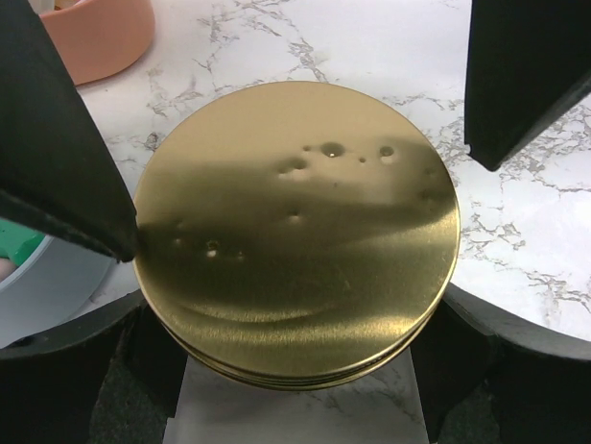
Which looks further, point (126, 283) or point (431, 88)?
point (431, 88)

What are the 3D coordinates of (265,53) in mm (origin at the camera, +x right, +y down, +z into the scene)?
(-17, -96, 215)

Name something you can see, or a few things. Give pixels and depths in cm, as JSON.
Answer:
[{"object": "round gold lid", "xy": [296, 233], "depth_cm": 8.9}]

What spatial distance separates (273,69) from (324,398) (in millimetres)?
167

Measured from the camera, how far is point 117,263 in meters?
0.160

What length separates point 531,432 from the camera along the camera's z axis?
0.211 feet

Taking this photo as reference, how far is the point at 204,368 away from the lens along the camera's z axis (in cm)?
14.0

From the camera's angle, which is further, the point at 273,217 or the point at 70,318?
the point at 70,318

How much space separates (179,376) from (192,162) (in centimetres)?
6.9

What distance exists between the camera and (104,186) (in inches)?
3.03

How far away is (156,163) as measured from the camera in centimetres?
9.9

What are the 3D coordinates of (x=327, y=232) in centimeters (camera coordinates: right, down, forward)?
(0.8, 0.2, 8.9)

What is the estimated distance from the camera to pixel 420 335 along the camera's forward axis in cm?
12.1

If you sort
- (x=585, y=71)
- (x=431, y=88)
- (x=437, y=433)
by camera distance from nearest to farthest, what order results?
(x=585, y=71)
(x=437, y=433)
(x=431, y=88)

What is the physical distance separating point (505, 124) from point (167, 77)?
183mm

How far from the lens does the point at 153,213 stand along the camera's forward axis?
9.3 centimetres

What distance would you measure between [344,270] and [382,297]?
0.033 ft

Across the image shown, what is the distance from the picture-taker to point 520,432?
0.067 metres
